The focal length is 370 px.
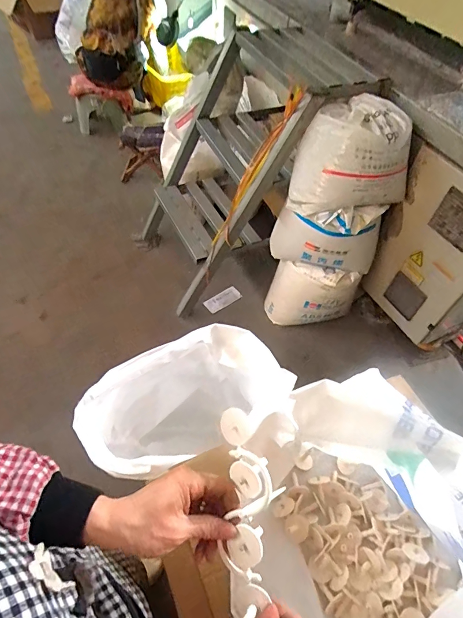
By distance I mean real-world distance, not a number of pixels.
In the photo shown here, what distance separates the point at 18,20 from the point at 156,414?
4.230 ft

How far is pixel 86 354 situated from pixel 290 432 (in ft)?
4.764

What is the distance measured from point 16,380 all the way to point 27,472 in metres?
1.523

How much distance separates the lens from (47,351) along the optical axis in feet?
5.634

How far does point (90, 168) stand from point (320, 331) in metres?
1.362

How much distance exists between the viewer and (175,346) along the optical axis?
31.80 inches

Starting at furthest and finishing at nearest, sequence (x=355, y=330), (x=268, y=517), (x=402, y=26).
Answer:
(x=355, y=330)
(x=402, y=26)
(x=268, y=517)

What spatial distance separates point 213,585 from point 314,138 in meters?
0.996

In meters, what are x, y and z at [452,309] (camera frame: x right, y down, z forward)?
(0.751, 0.001, 1.266)

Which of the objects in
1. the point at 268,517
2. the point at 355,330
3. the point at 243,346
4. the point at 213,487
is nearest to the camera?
the point at 213,487

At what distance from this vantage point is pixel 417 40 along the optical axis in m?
1.012

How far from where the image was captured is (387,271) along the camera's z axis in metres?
1.406

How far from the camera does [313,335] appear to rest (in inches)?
69.27

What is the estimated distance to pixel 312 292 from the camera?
4.829 ft

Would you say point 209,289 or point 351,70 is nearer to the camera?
point 351,70

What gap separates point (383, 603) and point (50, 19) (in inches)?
66.60

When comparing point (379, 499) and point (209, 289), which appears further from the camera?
point (209, 289)

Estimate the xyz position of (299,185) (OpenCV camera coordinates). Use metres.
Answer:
(0.205, -0.374, 1.127)

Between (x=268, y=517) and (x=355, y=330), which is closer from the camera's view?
(x=268, y=517)

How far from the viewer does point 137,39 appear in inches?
50.81

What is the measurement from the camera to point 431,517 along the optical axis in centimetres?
55.0

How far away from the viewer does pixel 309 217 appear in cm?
117.9

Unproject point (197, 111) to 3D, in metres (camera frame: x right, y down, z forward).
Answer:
(-0.121, -0.697, 1.317)
